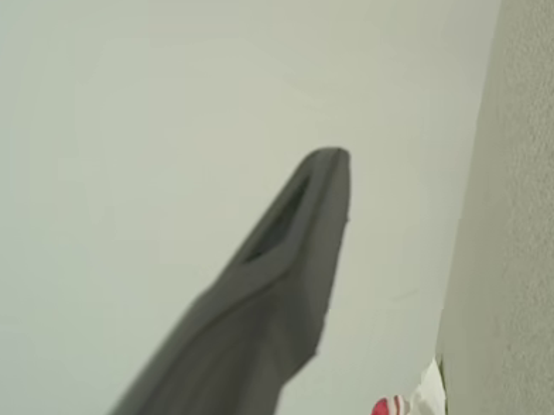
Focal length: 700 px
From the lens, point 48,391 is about 100.0 centimetres away.
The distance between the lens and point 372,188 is 73.8 centimetres.
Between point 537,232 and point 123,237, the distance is 58.2 centimetres.
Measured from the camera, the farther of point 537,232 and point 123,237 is point 123,237.
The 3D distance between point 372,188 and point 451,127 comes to 11.0 centimetres.
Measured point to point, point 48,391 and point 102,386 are 6.4 centimetres apart.
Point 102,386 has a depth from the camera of 98.6 centimetres.
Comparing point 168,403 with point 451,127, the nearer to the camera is point 168,403.
